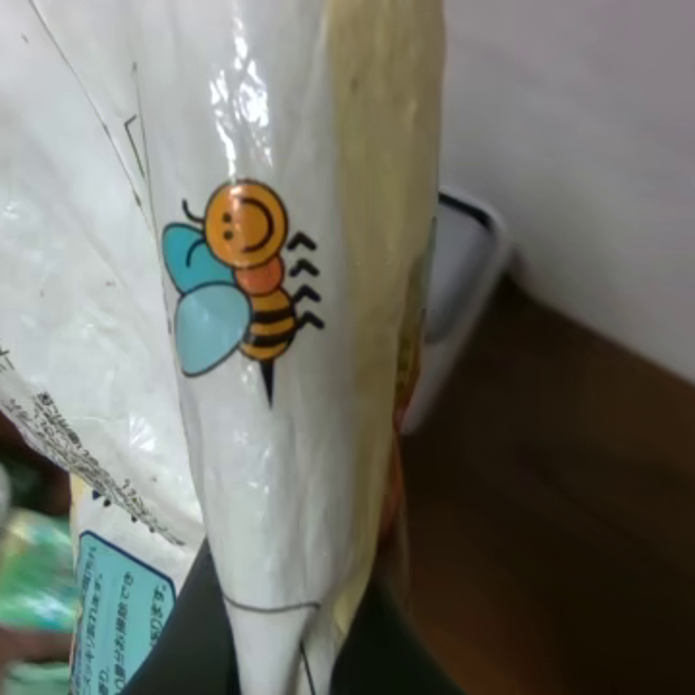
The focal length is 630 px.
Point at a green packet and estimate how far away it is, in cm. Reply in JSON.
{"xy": [29, 597], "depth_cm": 28.6}
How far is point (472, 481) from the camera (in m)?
0.356
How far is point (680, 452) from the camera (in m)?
0.370
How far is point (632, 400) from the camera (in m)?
0.388
